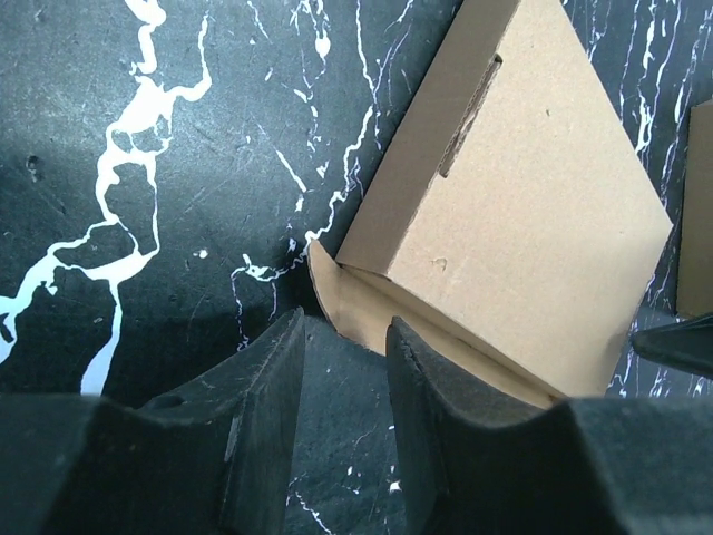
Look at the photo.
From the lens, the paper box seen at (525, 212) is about 179 millimeters away.
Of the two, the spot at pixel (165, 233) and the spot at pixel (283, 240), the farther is the spot at pixel (283, 240).
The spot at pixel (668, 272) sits 377 millimeters from the camera.
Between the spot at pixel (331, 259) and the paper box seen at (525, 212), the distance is 83 millimeters.
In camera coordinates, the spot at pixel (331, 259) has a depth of 163 millimeters.
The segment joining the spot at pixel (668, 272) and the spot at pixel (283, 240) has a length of 376 millimeters.
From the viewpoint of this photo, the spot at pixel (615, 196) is 223 millimeters away.
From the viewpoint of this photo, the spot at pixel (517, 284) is 186 millimeters away.
